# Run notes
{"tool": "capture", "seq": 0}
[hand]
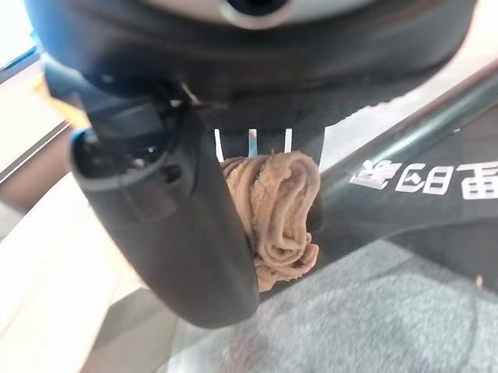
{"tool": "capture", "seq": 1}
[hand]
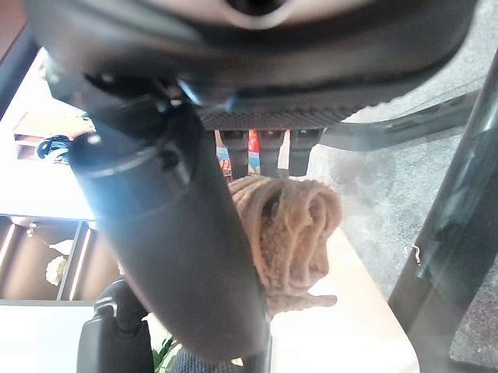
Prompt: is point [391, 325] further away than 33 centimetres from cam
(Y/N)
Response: N

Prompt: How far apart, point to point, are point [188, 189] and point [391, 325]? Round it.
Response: 29 centimetres

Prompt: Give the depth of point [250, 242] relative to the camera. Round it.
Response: 9 centimetres

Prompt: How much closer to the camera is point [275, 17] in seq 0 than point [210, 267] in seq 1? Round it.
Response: 3 centimetres

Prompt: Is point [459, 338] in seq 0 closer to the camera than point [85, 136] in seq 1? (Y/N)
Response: N

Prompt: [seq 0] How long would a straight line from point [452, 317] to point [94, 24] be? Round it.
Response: 47 centimetres

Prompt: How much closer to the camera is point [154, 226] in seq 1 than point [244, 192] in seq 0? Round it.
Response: 2 centimetres

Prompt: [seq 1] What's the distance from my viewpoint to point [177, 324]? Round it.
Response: 8 centimetres

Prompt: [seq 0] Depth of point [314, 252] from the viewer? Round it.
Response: 9 centimetres

